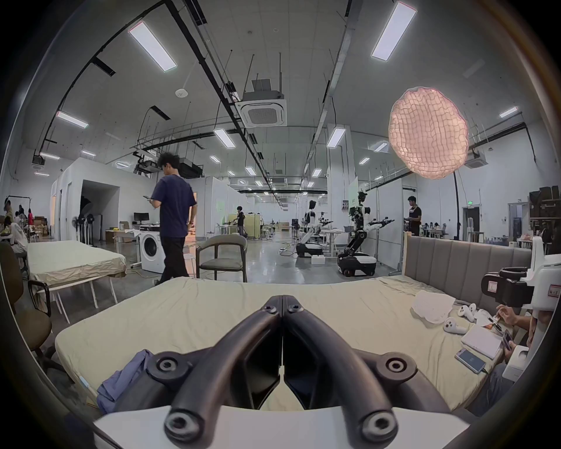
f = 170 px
The distance between the camera and the point at (x=287, y=276) comes out to 2.90 m.
Between the point at (x=393, y=255) and the point at (x=296, y=100), the one closer to the camera is the point at (x=393, y=255).
As the crow flies, the point at (x=287, y=276) to the point at (x=296, y=100) is 5.62 m.
